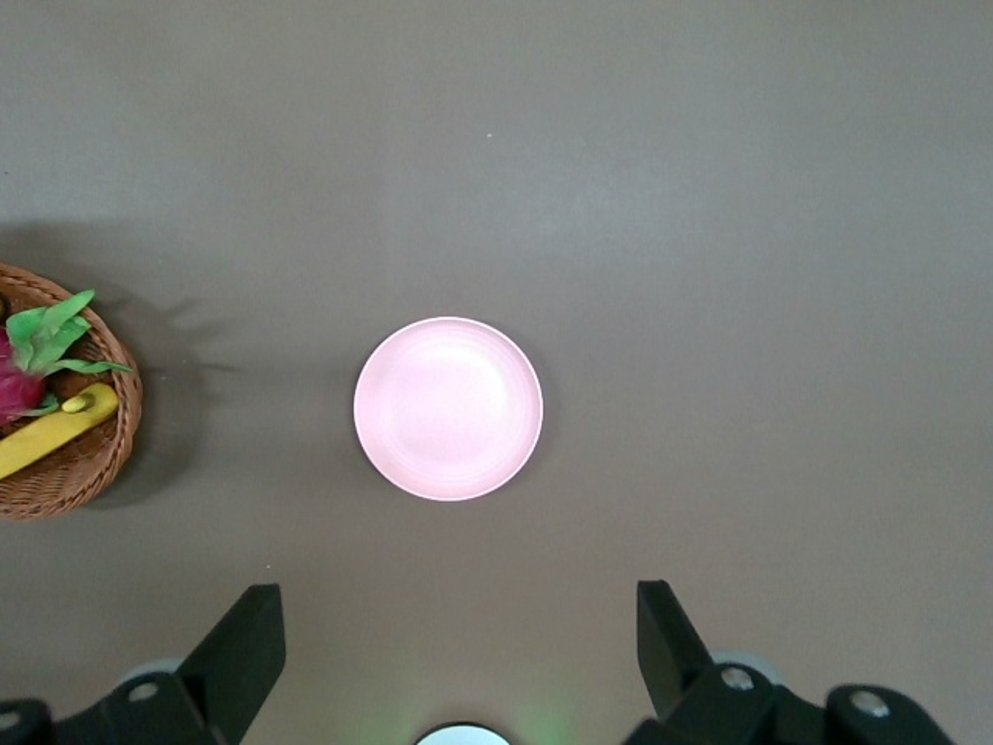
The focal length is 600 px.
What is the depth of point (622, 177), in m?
0.622
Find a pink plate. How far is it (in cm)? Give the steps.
Position in the image: (447, 408)
Edge pixels: (352, 408), (542, 408)
Span in pixels = 542 - 352 = 190 px
True span: about 19.9 cm
Depth = focal length * true span / span in pixels = 600 * 19.9 / 190 = 62.8 cm
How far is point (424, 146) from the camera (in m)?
0.610
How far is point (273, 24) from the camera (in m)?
0.587
